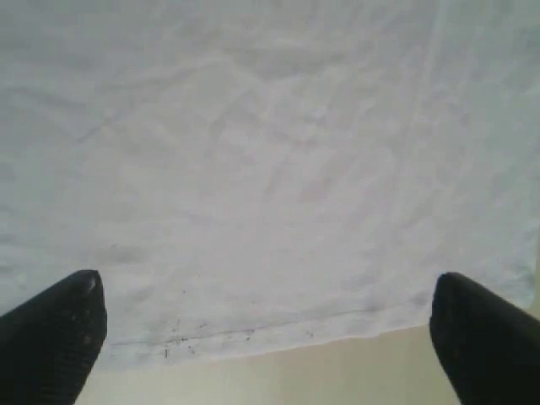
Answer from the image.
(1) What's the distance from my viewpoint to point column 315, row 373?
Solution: Maybe 0.300 meters.
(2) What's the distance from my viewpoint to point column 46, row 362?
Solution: Maybe 0.091 meters.
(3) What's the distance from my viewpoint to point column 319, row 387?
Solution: Maybe 0.305 meters.
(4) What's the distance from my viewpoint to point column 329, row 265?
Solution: Maybe 0.275 meters.
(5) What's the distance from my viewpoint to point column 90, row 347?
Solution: Maybe 0.110 meters.
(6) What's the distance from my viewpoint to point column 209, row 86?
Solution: Maybe 0.218 meters.
